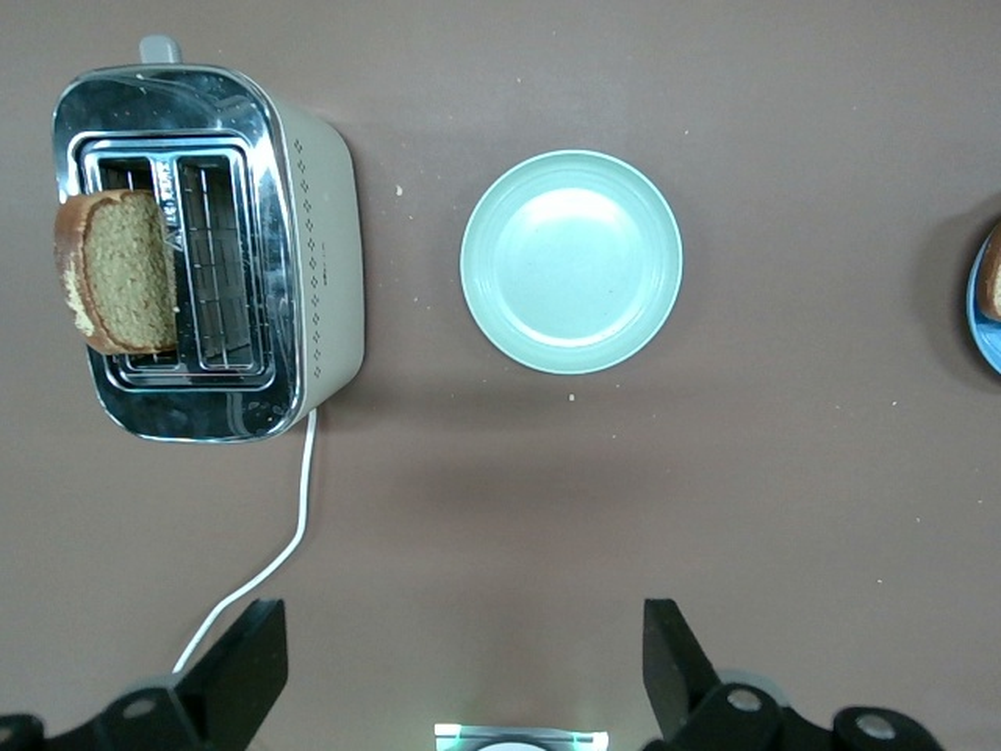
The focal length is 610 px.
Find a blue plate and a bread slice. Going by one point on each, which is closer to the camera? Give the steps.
Blue plate: pixel (571, 243), depth ~ 55.4 cm
Bread slice: pixel (113, 254), depth ~ 37.4 cm
Comparison: 37.4 < 55.4
Closer: bread slice
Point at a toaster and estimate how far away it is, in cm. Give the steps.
Position in the image: (247, 176)
Edges: (189, 65), (242, 440)
Size in pixels = sqrt((242 - 189)**2 + (440 - 65)**2) = 379 px
Actual size ~ 24.2 cm
Distance from the camera = focal length * actual size / size in pixels = 610 * 24.2 / 379 = 38.9 cm
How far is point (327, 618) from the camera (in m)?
0.658
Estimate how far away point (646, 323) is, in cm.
55.6
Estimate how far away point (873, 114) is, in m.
0.526
